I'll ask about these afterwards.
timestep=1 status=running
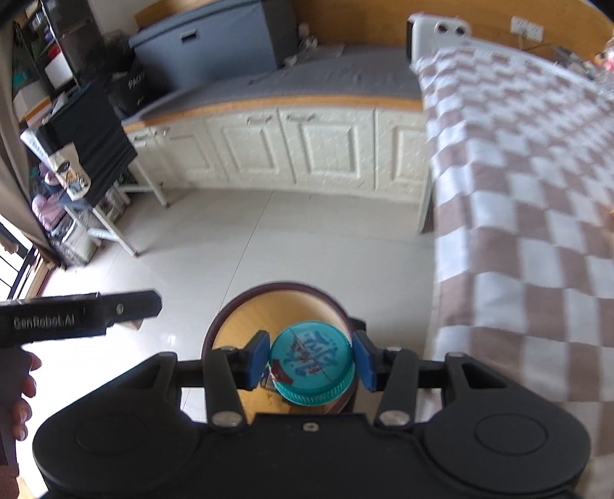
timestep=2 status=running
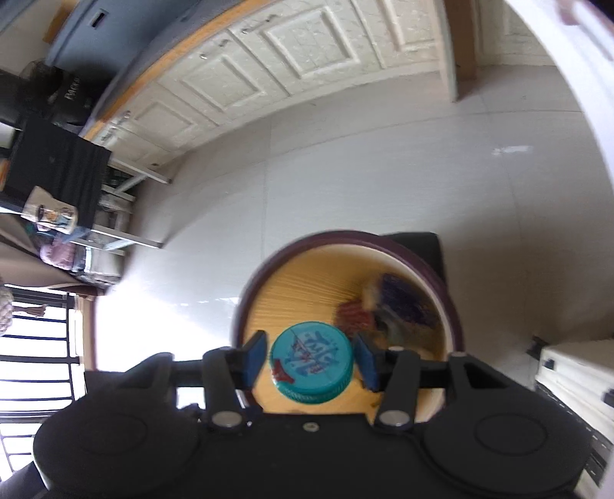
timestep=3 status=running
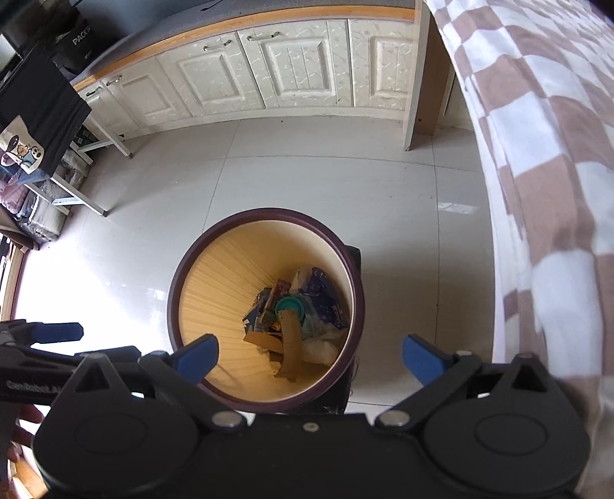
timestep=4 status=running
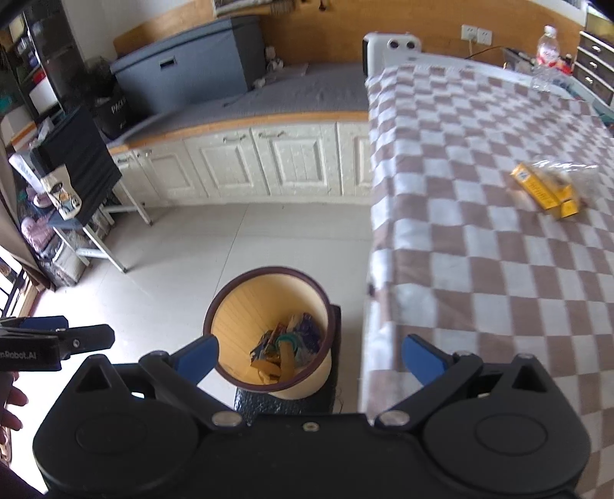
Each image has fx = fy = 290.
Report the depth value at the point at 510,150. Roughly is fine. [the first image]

Roughly 22 centimetres.

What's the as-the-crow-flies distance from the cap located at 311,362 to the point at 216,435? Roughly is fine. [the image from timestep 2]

Roughly 8 centimetres.

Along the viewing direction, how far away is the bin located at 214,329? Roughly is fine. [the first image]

Roughly 44 centimetres.

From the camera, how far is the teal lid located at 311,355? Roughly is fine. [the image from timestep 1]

Roughly 13 centimetres.

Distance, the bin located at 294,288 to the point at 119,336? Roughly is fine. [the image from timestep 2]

Roughly 151 centimetres.

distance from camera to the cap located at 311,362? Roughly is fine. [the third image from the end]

Roughly 13 centimetres.

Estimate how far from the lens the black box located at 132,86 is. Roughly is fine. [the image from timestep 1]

Roughly 95 centimetres.

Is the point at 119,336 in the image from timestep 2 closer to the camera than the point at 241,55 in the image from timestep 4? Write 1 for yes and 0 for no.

0

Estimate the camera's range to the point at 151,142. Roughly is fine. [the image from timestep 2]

Roughly 109 centimetres.

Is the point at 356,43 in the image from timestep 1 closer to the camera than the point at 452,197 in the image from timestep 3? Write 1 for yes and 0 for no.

0

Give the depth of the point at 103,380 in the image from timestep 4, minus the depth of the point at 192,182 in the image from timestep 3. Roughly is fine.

-96 centimetres.

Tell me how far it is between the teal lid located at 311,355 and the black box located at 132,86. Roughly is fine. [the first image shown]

Roughly 149 centimetres.

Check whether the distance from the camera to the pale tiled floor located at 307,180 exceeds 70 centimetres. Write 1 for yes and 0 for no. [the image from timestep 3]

1

